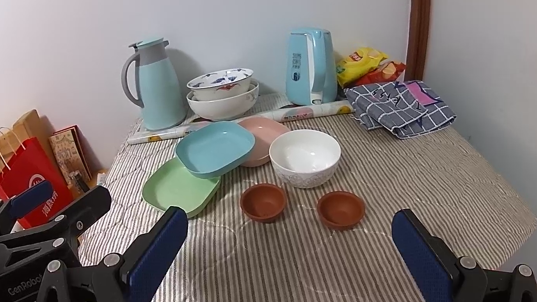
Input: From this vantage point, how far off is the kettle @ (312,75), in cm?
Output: 59.2 cm.
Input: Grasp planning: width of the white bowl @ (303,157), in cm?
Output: 12.0 cm.
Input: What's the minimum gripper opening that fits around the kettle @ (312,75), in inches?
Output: 5.1 in.
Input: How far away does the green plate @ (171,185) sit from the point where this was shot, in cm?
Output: 42.1 cm.
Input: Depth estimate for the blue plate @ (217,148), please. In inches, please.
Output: 18.3 in.
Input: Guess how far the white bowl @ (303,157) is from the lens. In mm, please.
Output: 457 mm.
